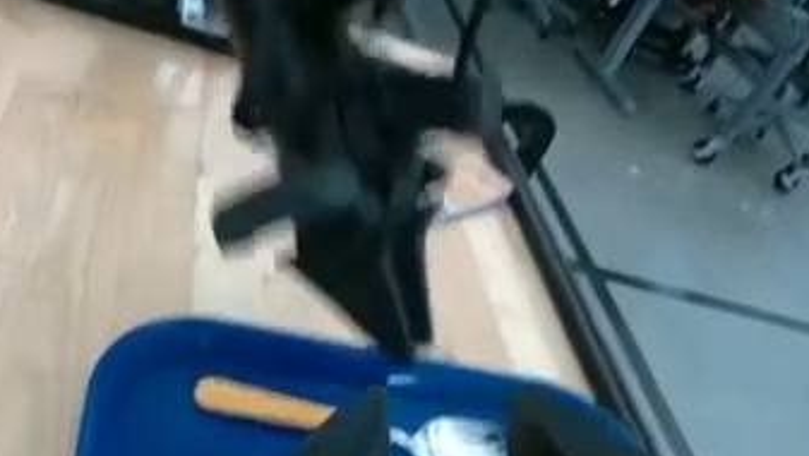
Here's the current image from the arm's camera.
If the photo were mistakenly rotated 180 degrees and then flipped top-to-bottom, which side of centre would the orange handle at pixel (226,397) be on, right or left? right
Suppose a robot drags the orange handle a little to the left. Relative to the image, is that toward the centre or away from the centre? away from the centre
